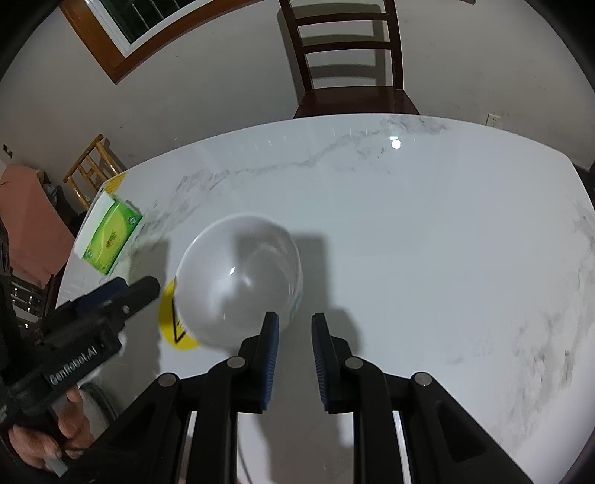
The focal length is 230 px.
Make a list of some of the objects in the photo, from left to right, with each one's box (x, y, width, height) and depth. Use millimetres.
green tissue pack: [73, 192, 69, 82], 299 mm
yellow round sticker: [159, 280, 40, 70], 240 mm
white bowl: [174, 214, 129, 135], 216 mm
dark wooden chair: [280, 0, 139, 118], 534 mm

